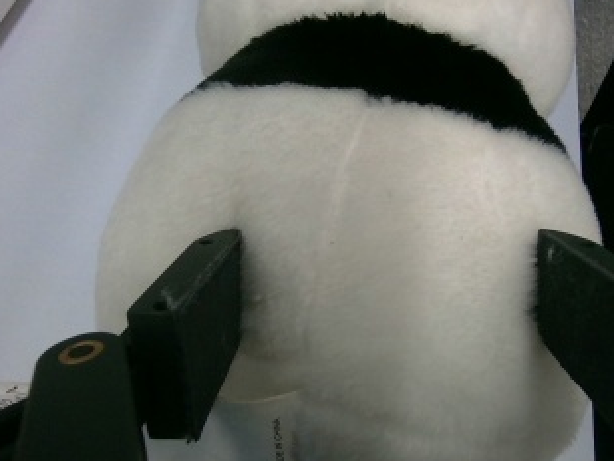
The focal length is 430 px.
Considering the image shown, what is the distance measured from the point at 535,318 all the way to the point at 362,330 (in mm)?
37

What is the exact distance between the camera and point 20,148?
248 mm

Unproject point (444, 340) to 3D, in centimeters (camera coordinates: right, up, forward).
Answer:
(2.7, -2.2, 8.3)

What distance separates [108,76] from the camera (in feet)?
0.84

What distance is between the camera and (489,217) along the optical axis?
0.09 m

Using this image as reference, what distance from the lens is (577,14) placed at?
1014 mm

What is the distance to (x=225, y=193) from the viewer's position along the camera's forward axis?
3.79 inches

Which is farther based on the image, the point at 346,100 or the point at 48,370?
the point at 346,100

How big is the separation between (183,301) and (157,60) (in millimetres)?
226

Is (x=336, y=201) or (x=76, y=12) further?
(x=76, y=12)

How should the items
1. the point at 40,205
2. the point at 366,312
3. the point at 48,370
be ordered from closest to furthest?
the point at 48,370, the point at 366,312, the point at 40,205

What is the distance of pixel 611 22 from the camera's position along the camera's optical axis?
3.261 ft

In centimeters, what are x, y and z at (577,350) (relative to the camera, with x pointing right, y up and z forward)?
(5.0, -2.2, 7.4)

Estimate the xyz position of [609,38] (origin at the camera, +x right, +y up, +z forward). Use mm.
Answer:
(745, 474, 981)

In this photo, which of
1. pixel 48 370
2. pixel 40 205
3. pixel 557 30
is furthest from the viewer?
pixel 40 205

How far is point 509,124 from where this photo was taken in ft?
0.31

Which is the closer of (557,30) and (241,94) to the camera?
(241,94)

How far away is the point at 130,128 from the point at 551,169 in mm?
217

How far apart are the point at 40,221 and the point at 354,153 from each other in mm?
204

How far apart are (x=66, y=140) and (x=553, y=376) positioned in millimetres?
255

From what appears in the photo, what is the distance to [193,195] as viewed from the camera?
98 millimetres

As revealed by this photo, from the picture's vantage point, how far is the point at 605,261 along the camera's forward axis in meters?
0.07

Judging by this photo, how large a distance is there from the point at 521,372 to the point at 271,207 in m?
0.06
